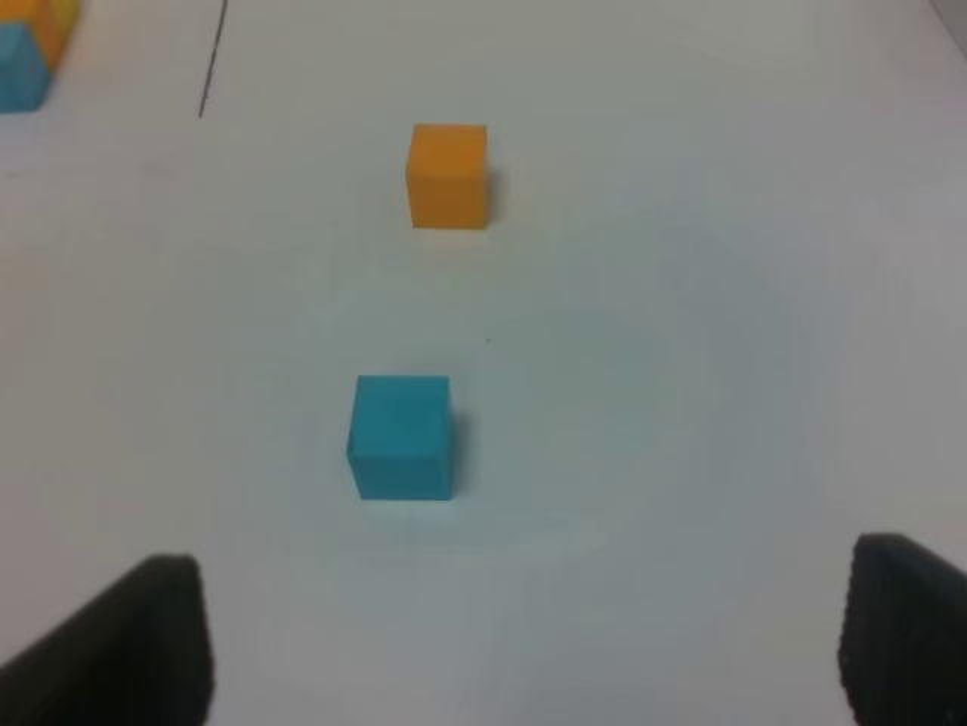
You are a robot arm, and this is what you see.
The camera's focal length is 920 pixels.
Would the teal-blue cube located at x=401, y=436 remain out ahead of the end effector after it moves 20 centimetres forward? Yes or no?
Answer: yes
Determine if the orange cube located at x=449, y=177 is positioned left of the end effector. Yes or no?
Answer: yes
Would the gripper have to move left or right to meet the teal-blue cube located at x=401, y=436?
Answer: left
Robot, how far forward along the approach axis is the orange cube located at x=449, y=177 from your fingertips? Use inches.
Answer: ~14.8 inches
